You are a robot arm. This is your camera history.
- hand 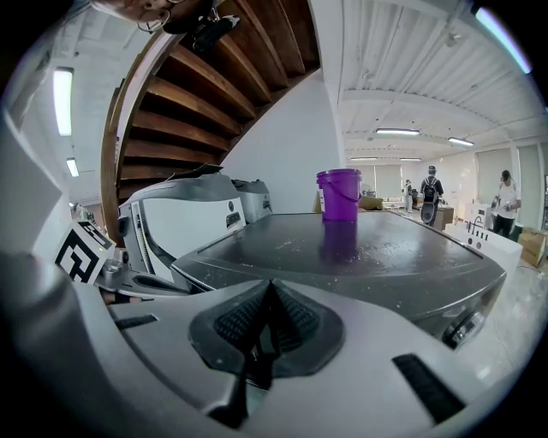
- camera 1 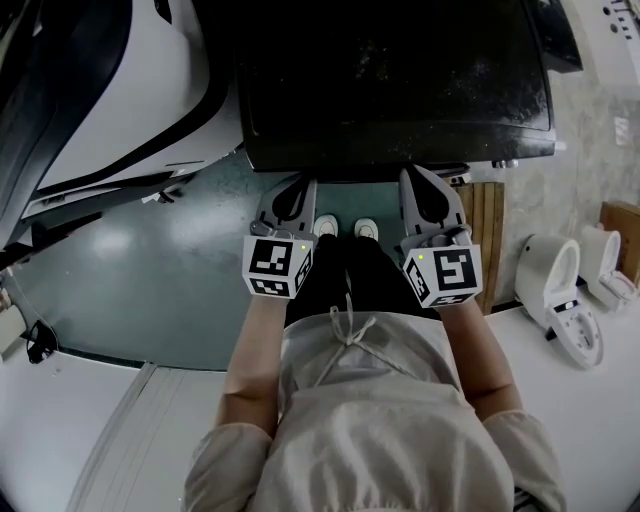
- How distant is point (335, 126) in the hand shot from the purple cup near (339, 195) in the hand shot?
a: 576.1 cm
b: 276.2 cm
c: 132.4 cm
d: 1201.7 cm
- c
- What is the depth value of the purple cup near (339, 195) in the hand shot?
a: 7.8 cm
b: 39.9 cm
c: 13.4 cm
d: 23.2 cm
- b
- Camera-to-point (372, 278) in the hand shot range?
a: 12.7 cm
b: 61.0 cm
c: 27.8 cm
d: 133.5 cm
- a
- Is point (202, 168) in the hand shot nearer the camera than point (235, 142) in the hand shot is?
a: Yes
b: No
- a
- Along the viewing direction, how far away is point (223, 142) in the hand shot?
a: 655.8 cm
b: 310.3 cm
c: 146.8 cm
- c
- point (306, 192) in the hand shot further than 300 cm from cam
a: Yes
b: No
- b
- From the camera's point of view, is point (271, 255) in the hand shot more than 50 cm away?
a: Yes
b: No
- b
